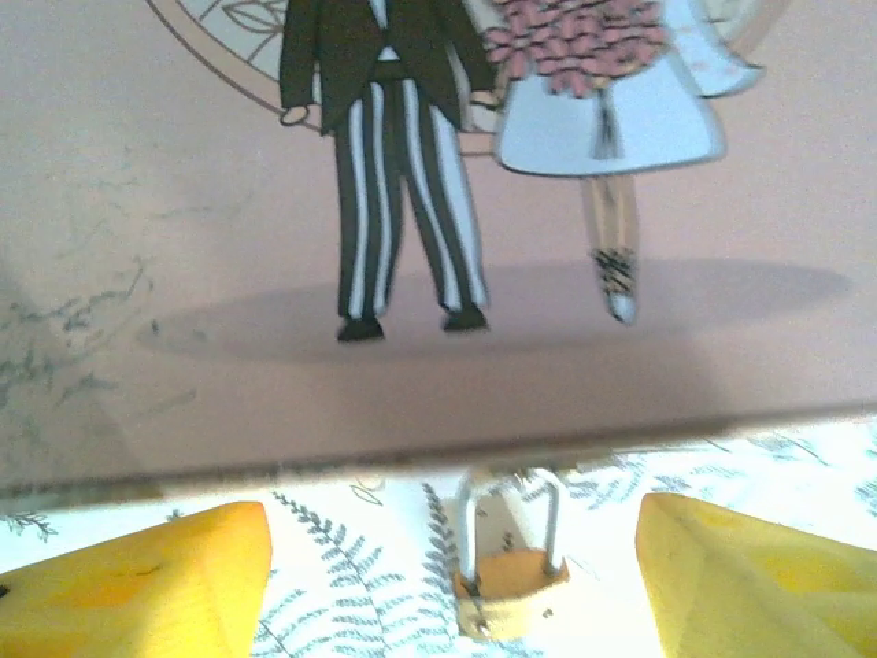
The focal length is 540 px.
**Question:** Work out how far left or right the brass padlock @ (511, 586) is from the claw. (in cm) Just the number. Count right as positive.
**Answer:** +1.6

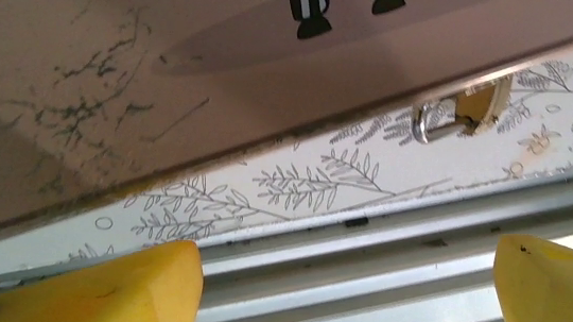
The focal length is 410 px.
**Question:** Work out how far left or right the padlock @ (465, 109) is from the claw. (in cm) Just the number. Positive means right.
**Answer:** +4.9

